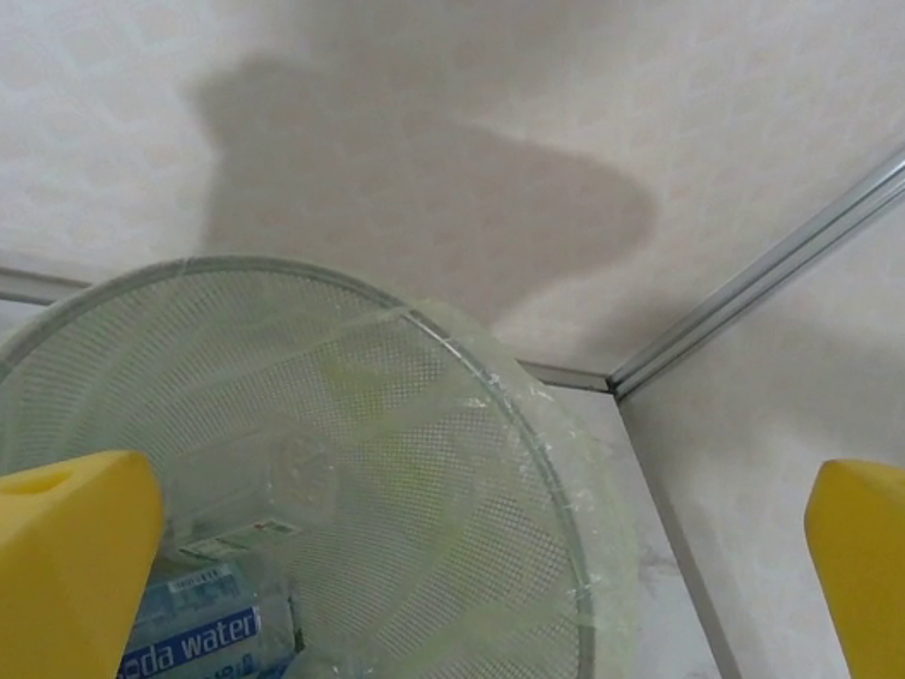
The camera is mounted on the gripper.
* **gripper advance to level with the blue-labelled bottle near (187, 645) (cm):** 13.8
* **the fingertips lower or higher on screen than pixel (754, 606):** higher
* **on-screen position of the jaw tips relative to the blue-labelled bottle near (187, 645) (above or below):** above
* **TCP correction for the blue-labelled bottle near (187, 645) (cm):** left by 15.5; down by 26.5
